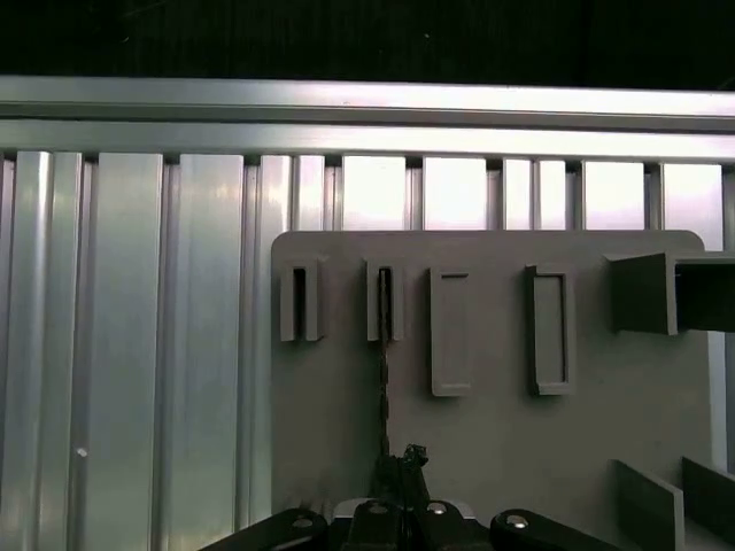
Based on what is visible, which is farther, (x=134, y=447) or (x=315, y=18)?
(x=315, y=18)

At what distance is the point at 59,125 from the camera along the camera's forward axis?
21.8 centimetres

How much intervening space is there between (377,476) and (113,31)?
1103 millimetres

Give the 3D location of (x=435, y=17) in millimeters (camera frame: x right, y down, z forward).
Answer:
(151, -571, 976)

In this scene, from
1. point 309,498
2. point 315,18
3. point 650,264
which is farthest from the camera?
point 315,18

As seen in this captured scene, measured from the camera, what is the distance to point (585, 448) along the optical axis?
212 mm

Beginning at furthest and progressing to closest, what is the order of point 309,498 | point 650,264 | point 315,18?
point 315,18
point 309,498
point 650,264

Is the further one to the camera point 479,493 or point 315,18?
point 315,18

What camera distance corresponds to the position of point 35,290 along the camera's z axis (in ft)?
0.707

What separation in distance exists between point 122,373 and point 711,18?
1.377m

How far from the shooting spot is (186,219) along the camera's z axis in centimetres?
21.8

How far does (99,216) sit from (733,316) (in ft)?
0.935

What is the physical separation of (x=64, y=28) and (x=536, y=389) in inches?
46.46

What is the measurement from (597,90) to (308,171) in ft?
0.491

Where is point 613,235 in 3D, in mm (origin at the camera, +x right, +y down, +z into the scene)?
(119, -22, 217)

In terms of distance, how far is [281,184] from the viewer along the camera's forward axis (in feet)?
0.723

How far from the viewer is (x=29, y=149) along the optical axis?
21.8cm

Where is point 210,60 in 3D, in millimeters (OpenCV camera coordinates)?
(-325, -465, 947)

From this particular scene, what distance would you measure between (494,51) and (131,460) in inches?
40.77

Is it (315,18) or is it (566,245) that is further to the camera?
(315,18)

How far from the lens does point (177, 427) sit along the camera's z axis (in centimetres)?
21.5

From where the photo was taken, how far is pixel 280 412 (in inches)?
8.31

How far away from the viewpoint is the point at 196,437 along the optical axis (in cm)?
21.5
